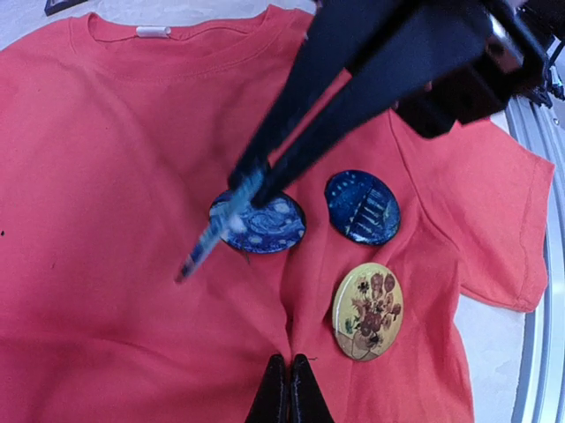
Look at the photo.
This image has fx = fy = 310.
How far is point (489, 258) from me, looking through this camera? 154 mm
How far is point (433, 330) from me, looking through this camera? 129 mm
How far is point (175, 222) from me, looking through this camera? 142 mm
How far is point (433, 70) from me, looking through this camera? 66 mm
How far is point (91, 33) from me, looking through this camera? 206 mm
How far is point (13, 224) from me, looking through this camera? 128 mm
